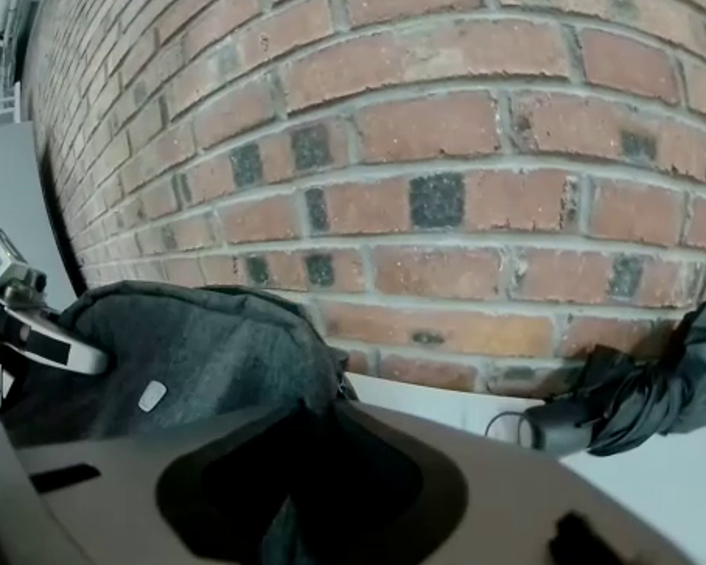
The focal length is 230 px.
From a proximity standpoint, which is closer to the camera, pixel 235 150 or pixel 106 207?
pixel 235 150

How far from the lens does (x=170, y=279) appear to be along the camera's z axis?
1.110ft

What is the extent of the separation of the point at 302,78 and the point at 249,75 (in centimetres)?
6.1

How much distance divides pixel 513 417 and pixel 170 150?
0.487 meters

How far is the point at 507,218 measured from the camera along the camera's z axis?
168 mm

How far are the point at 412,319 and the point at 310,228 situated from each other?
5.25 inches

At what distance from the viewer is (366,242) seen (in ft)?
0.692

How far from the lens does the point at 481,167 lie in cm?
15.9

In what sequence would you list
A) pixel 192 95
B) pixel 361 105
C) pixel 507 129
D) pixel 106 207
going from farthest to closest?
pixel 106 207 → pixel 192 95 → pixel 361 105 → pixel 507 129

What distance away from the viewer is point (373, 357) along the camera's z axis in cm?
26.1

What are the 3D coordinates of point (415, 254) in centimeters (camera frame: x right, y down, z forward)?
(5.4, -2.4, 20.2)

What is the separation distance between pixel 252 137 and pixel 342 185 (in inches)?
4.22

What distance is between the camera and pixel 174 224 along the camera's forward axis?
0.920 ft

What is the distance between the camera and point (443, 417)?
196 millimetres

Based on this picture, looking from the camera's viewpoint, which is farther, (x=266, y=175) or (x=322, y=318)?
(x=322, y=318)

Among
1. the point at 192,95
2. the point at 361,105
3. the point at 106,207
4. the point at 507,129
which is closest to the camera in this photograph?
the point at 507,129

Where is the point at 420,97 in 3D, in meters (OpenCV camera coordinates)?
(0.055, -0.137, 0.150)

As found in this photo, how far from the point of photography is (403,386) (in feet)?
0.766

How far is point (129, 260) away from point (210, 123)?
1.299ft

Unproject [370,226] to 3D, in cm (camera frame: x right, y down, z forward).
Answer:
(1.6, -4.9, 20.4)

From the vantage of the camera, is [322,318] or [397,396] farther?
[322,318]

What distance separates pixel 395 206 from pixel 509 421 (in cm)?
21.3

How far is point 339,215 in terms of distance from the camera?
0.681ft
